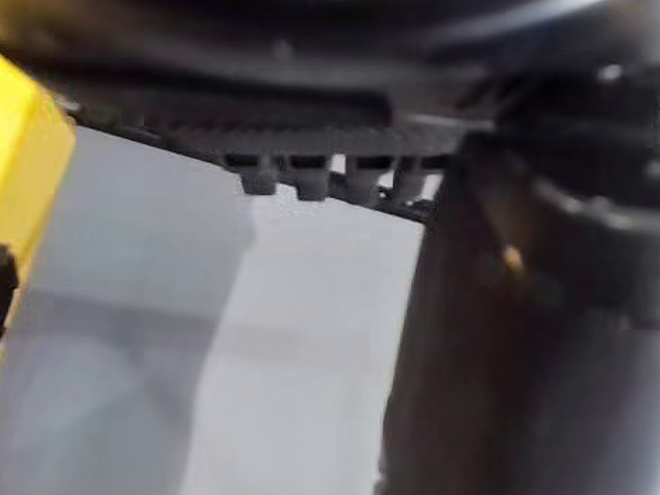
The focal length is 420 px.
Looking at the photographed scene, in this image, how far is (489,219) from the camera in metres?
0.050

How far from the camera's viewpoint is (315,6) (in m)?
0.045

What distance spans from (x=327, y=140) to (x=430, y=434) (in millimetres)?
47

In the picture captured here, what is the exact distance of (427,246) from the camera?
62 mm

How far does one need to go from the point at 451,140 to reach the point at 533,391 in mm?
35

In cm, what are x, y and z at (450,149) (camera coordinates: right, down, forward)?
(1.8, -1.5, 6.4)

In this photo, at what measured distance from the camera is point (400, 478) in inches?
2.67

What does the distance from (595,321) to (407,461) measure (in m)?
0.038

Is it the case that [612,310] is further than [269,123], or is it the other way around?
[269,123]

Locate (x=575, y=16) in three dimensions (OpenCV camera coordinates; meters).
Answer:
(0.027, -0.025, 0.044)

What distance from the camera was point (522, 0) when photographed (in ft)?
0.142

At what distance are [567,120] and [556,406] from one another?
0.034 metres

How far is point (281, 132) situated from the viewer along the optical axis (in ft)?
0.214

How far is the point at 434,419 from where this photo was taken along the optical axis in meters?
0.060

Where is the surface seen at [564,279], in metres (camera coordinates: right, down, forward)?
(0.024, 0.003, 0.043)

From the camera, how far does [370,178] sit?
4.45 inches

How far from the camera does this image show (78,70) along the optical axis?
0.054 meters
